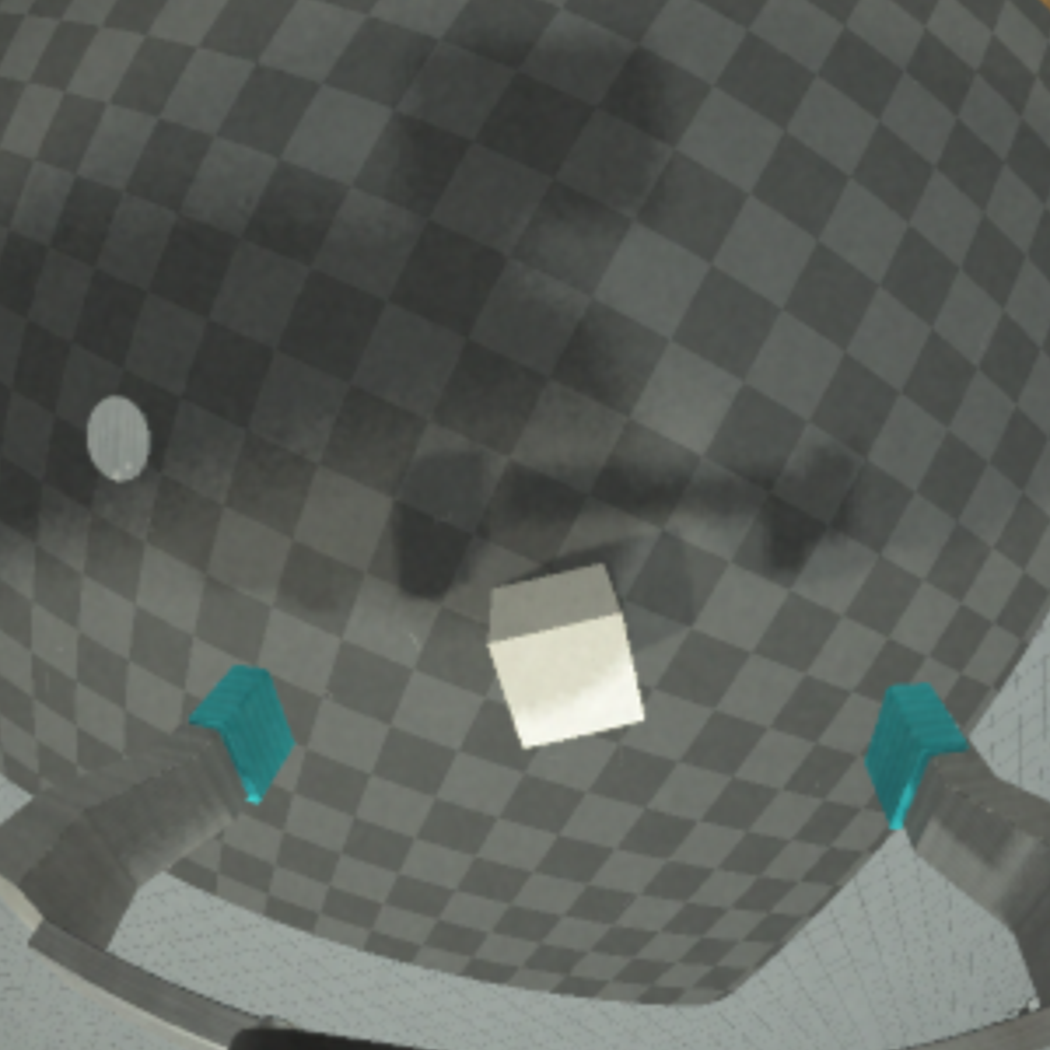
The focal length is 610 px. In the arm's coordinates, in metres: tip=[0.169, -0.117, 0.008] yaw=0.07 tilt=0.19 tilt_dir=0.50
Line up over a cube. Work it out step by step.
Cube: pixel (565, 656)
Where the gripper would land: (556, 662)
Gap right in the picture ≈ 0.001 m
Gap up in the picture ≈ 0.001 m
Picture right, in the arm's axes = (cos(yaw), sin(yaw)) = (cos(0.07), sin(0.07)) = (0.998, 0.070)
Picture up, in the arm's axes = (-sin(yaw), cos(yaw)) = (-0.070, 0.998)
Move = gap right * picture right + gap up * picture up = 0.001 * (0.998, 0.070) + 0.001 * (-0.070, 0.998) = (0.001, 0.001) m
New position = tip + move = (0.169, -0.117) + (0.001, 0.001) = (0.170, -0.116) m
Distance to move = sqrt(0.001^2 + 0.001^2) = 0.001 m
Lined up already (within 0.02 m)? 0.001 < 0.02, so yes
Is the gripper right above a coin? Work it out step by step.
Coin: pixel (120, 439)
Where the gripper would land: (556, 662)
Gap right in the picture ≈ -0.110 m
Gap up in the picture ≈ 0.049 m
Picture right, in the arm's axes = (cos(yaw), sin(yaw)) = (cos(0.07), sin(0.07)) = (0.998, 0.070)
Picture up, in the arm's axes = (-sin(yaw), cos(yaw)) = (-0.070, 0.998)
Move = gap right * picture right + gap up * picture up = -0.110 * (0.998, 0.070) + 0.049 * (-0.070, 0.998) = (-0.113, 0.041) m
New position = tip + move = (0.169, -0.117) + (-0.113, 0.041) = (0.056, -0.076) m
Distance to move = sqrt((-0.113)^2 + 0.041^2) = 0.120 m
Lined up (within 0.02 m)? 0.120 >= 0.02, so no
